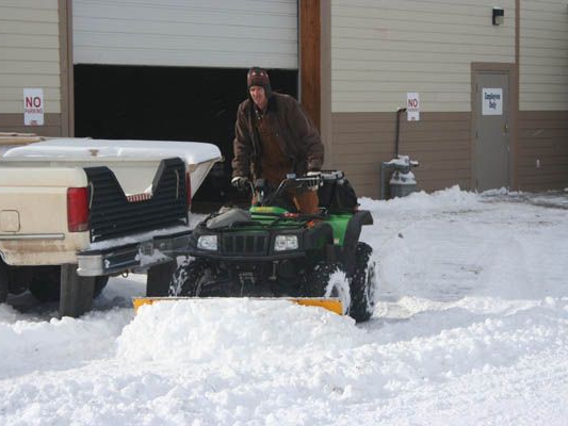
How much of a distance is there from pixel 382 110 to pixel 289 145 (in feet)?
30.3

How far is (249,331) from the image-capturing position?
23.4 feet

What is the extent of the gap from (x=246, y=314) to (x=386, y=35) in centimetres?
1161

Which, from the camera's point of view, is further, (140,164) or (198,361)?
(140,164)

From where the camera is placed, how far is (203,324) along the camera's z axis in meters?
7.16

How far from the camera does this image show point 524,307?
29.8ft

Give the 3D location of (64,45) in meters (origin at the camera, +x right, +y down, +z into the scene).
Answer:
(-2.76, -2.11, 13.93)

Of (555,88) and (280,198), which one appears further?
(555,88)

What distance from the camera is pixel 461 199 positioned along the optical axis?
61.3 ft

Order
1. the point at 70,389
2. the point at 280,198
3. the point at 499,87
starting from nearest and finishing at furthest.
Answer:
1. the point at 70,389
2. the point at 280,198
3. the point at 499,87

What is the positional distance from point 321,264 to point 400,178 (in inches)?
395

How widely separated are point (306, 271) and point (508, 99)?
13.2 meters

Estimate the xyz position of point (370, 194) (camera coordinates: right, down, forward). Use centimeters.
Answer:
(140, -30, 1800)

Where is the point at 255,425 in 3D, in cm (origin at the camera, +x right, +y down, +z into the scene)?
(-14, 106, 553)

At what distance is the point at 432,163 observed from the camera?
19.0 metres

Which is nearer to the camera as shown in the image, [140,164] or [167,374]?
[167,374]

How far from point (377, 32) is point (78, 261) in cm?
1087

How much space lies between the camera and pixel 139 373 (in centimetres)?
640

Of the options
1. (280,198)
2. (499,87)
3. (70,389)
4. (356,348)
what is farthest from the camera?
(499,87)

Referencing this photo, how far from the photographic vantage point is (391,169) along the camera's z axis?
1800 cm

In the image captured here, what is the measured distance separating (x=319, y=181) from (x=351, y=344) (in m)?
1.49

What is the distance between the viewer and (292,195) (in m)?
8.75

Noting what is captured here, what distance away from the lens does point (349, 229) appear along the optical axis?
8371mm
